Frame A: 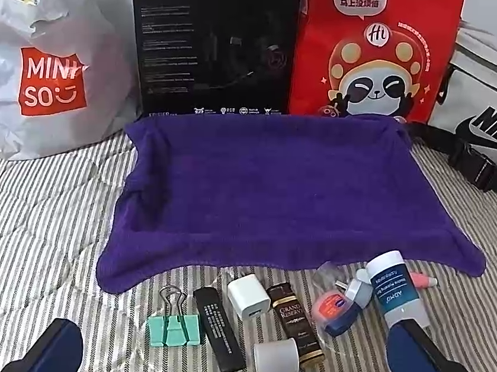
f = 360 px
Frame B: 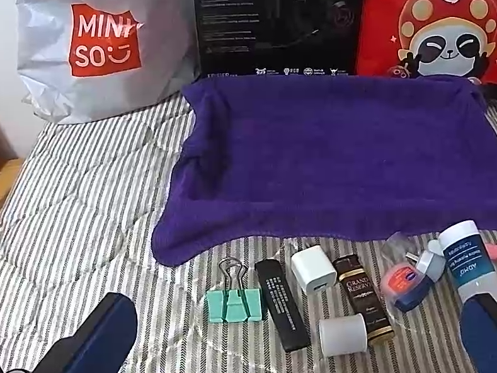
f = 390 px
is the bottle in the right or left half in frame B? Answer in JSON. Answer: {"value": "right"}
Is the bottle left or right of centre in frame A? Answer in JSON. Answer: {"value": "right"}
